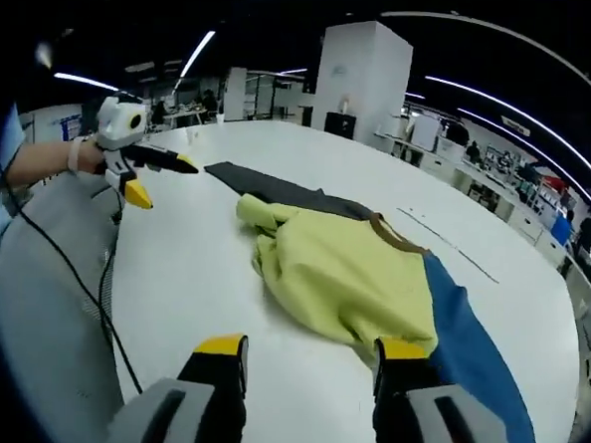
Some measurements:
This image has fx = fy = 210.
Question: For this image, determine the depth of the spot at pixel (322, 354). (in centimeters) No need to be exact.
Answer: 16

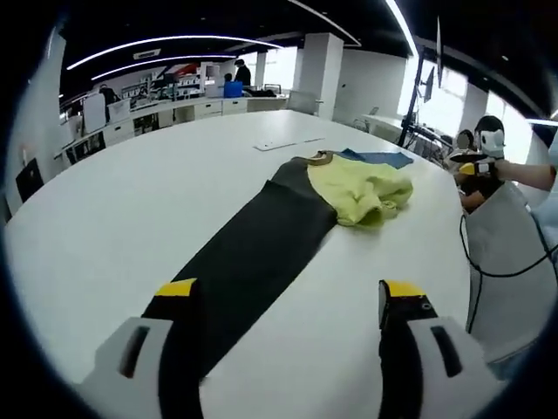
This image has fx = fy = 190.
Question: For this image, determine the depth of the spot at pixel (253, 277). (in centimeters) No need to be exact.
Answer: 19

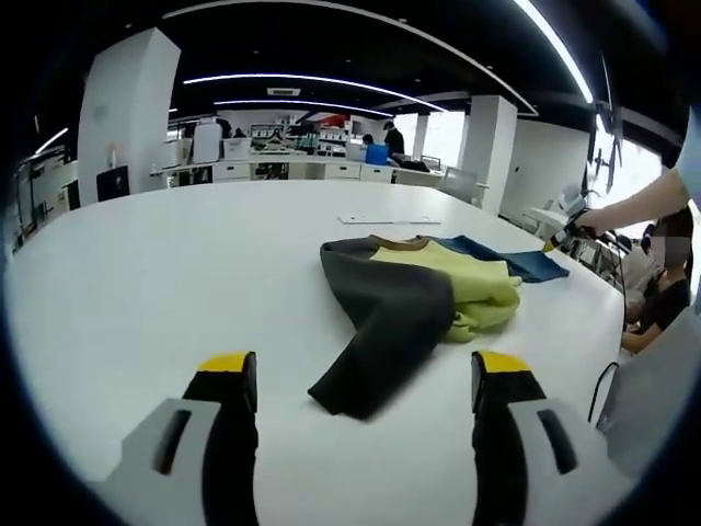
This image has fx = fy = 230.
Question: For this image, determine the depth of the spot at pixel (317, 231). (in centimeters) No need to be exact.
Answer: 45

